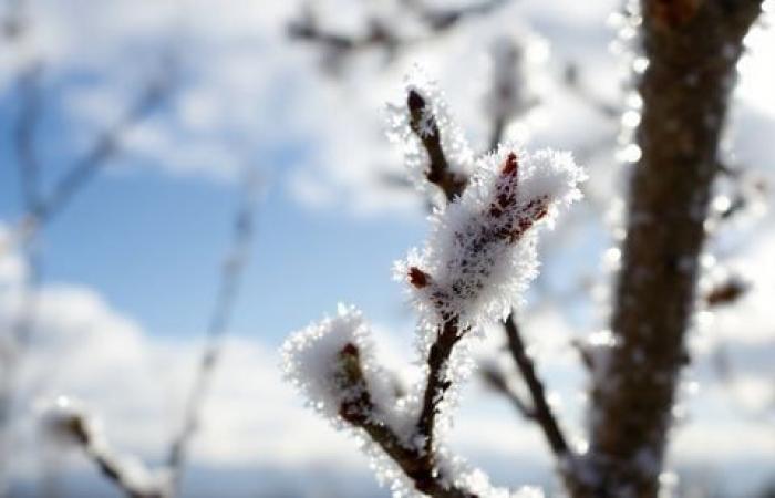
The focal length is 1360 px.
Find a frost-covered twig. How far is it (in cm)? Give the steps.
Pixel: (456, 188)
Endpoints: (426, 82), (559, 454)
Span in pixels = sqrt((559 - 426)^2 + (454 - 82)^2) = 395 px
True span: about 6.2 cm
Depth = focal length * true span / span in pixels = 1360 * 6.2 / 395 = 21.3 cm
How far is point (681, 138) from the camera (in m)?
0.20
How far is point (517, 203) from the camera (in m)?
0.18
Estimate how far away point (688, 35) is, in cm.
20.4
